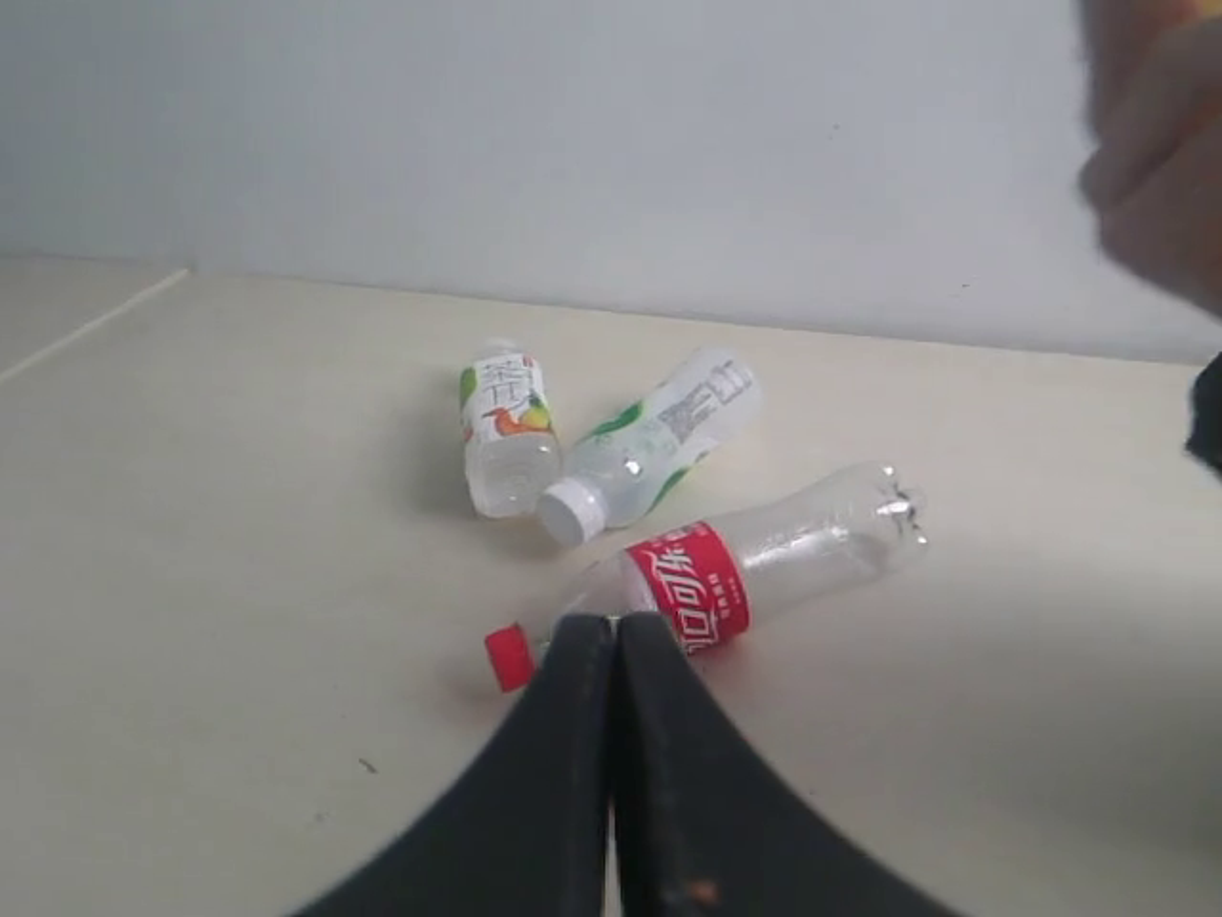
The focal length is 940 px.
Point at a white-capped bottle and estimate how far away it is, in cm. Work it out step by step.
Pixel: (510, 453)
Edge pixels: (464, 431), (550, 425)
Span in pixels = sqrt((550 - 464)**2 + (431 - 425)**2) = 86 px
True span ~ 5.6 cm
Depth = focal length * true span / span in pixels = 940 * 5.6 / 86 = 61.2 cm
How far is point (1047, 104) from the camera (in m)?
0.601
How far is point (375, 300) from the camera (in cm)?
93.6
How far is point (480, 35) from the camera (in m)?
0.735
